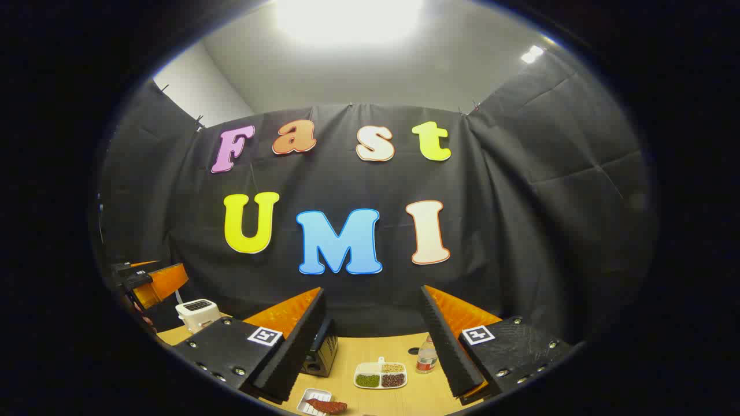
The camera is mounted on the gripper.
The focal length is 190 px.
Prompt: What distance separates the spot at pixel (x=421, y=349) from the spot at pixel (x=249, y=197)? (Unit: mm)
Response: 959 mm.

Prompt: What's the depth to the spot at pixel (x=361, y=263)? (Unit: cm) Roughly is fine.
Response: 73 cm.

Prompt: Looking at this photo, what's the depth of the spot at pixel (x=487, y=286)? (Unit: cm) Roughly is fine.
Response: 66 cm.

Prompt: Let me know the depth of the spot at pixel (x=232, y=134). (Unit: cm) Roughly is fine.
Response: 78 cm.

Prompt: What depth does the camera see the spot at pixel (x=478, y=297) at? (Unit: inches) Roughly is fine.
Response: 26 in.

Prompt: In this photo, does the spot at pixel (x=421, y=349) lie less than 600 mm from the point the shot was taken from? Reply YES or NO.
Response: YES.

